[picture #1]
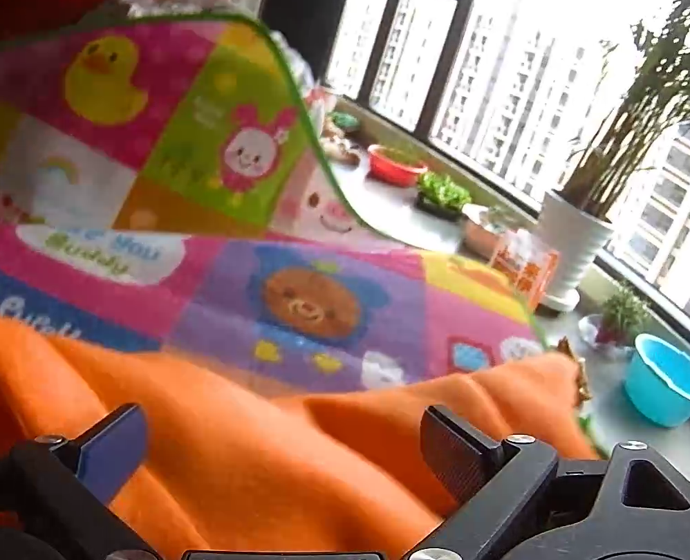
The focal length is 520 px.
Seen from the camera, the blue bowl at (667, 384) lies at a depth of 1.357 m.
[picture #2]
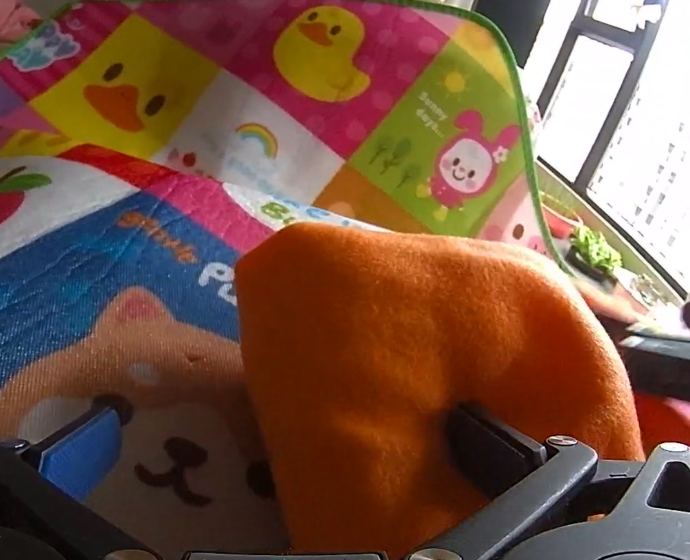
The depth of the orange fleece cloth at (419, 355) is 0.141 m.
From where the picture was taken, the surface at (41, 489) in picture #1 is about 0.069 m away.
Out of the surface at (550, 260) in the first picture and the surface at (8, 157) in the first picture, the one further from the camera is the surface at (550, 260) in the first picture.
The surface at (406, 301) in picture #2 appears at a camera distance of 0.145 m.
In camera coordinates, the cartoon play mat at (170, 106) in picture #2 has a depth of 0.571 m.
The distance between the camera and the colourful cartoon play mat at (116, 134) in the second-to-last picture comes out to 0.569 m.
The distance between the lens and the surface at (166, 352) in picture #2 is 0.211 m.
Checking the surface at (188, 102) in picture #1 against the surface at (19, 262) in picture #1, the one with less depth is the surface at (19, 262) in picture #1.
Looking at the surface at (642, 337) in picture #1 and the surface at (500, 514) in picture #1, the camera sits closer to the surface at (500, 514) in picture #1.
